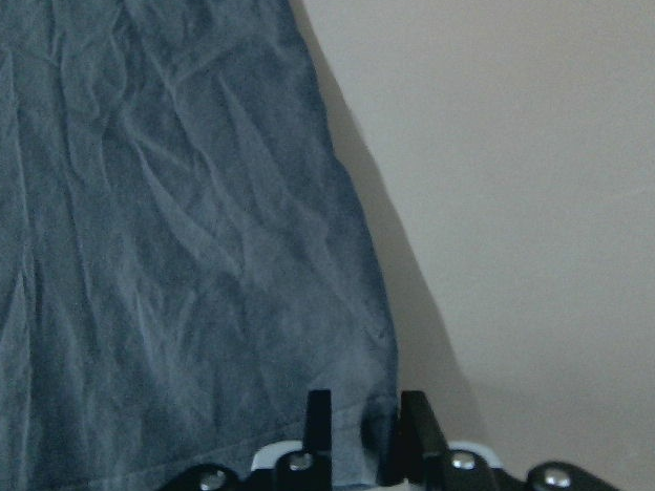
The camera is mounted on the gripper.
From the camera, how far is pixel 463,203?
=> 0.170 m
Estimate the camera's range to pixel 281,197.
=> 0.189 m
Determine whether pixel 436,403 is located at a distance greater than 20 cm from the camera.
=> nope
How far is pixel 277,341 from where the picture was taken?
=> 0.183 m
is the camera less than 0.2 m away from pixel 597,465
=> yep
